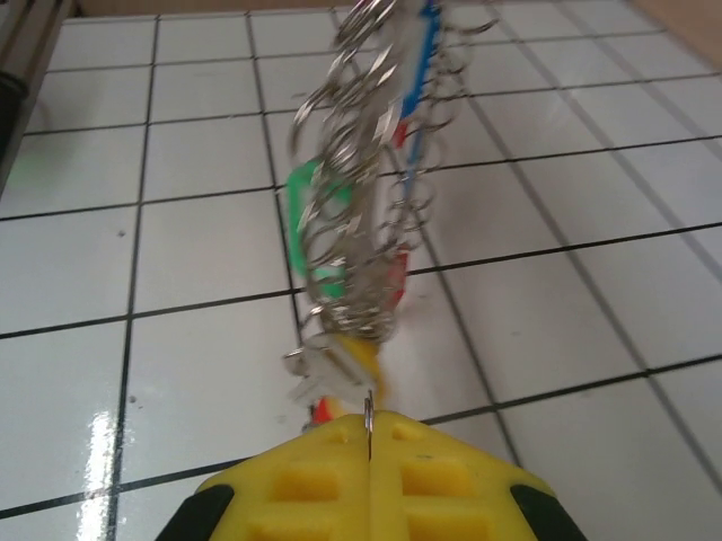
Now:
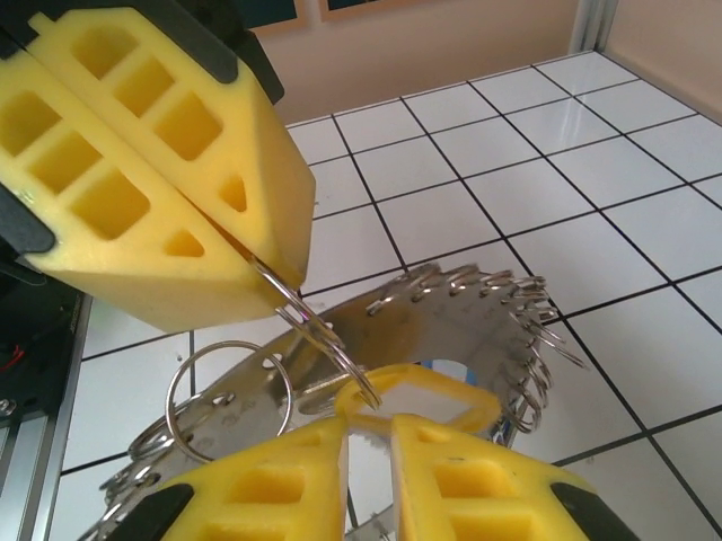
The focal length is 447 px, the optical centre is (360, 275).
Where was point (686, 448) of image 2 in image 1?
[686, 390]
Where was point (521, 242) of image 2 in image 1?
[528, 168]
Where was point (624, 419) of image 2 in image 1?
[624, 355]
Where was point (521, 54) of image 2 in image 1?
out of view
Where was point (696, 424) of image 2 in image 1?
[698, 368]
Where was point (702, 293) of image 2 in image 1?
[711, 242]
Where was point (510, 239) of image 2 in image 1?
[516, 163]
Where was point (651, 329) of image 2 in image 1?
[657, 270]
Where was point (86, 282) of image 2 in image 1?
moved
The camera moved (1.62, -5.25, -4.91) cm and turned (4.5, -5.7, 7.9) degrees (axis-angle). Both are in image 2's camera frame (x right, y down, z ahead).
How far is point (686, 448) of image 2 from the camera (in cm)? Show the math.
Same point in image 1: (686, 390)
Lens distortion: small
With the camera's turn undone = (686, 390) rotated by (-4.5, 5.7, -7.9) degrees = (785, 385)
Disparity in x = 785 - 686 = 99 px
Pixels from centre = 785 - 360 = 425 px
Depth = (focal length × move right - pixels from centre × move ahead) / disparity = (447 × 1.62 - 425 × (-4.91)) / 99 = (724.14 - (-2086.75)) / 99 = 2810.89 / 99 = 28.4 cm
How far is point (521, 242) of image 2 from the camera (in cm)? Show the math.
Same point in image 1: (528, 168)
Lens distortion: small
With the camera's turn undone = (528, 168) rotated by (-4.5, 5.7, -7.9) degrees = (563, 175)
Disparity in y = 175 - 242 = -67 px
Pixels from centre = 175 - 275 = -100 px
Depth = (focal length × move down - pixels from centre × move ahead) / disparity = (447 × (-5.25) - (-100) × (-4.91)) / (-67) = (-2346.75 - 491) / (-67) = -2837.75 / (-67) = 42.4 cm
